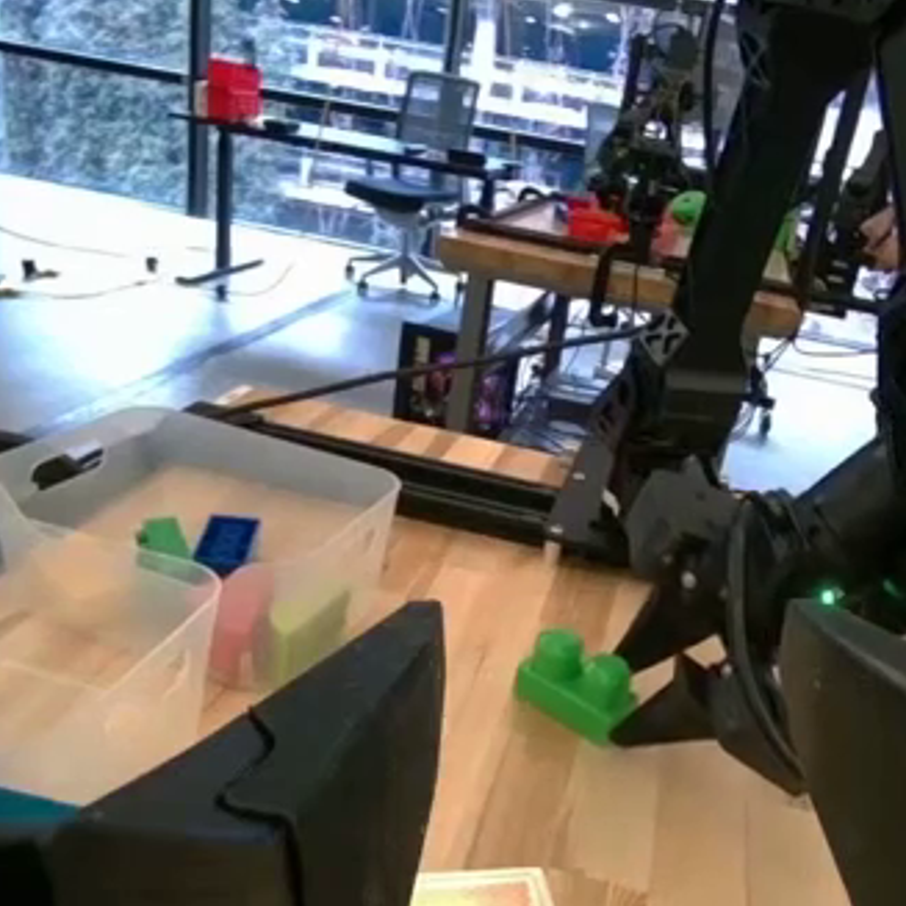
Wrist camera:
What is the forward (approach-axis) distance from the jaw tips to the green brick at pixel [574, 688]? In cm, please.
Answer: 31.7 centimeters in the pointing direction.
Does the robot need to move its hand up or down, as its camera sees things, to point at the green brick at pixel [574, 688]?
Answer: That's a move down.
